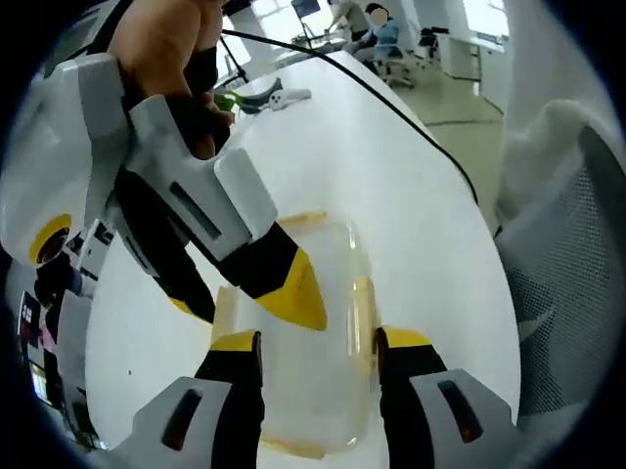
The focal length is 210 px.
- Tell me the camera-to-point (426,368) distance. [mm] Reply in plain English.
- That's 61mm.
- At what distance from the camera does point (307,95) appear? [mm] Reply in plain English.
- The depth is 526mm.
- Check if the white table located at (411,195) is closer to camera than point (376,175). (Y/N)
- Y
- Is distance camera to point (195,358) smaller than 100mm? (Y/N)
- N
